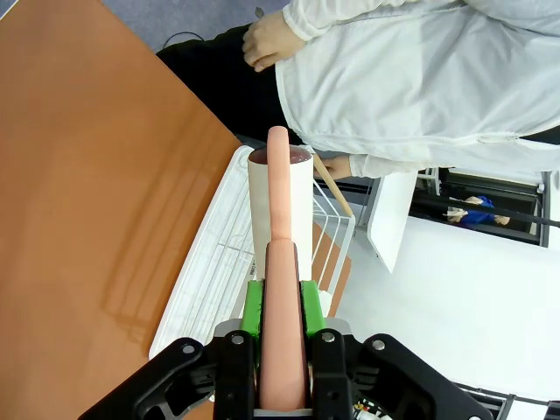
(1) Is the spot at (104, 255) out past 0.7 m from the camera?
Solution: nope
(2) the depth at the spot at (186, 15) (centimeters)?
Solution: about 121.4 cm
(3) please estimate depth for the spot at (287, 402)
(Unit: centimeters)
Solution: about 8.8 cm
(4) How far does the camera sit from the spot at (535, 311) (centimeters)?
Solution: about 122.2 cm
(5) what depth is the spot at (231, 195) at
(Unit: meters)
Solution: about 0.559 m
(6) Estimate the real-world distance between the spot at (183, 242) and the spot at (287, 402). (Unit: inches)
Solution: about 16.8 in
